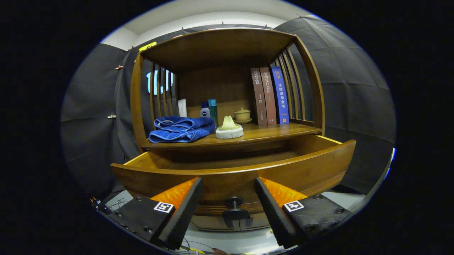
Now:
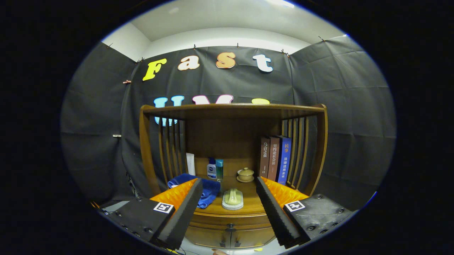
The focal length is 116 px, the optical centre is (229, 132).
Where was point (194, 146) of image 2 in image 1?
[186, 96]
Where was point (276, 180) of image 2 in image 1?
[277, 110]
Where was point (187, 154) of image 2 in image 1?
[179, 101]
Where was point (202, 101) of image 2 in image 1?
hidden
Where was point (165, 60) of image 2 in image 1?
[154, 42]
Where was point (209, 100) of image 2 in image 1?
hidden
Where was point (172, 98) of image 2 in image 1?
hidden
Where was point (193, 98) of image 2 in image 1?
hidden
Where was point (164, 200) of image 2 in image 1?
on the gripper
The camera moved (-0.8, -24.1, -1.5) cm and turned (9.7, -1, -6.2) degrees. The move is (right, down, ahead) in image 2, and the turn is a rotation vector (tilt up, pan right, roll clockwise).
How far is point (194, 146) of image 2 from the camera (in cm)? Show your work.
Match in image 1: (186, 96)
Lens distortion: too large to triangulate
Depth ≈ 63.0 cm
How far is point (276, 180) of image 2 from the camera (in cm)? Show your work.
Match in image 1: (277, 110)
Lens distortion: too large to triangulate
Depth ≈ 43.6 cm
